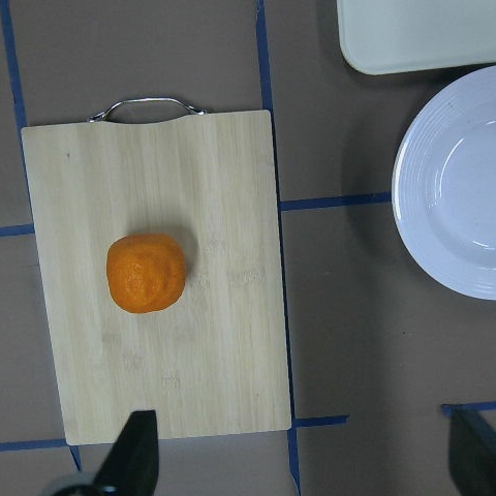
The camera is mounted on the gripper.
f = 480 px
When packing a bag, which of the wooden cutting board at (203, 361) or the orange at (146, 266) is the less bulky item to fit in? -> the orange
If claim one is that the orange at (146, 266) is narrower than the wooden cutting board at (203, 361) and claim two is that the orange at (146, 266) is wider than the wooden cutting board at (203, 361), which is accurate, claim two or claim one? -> claim one
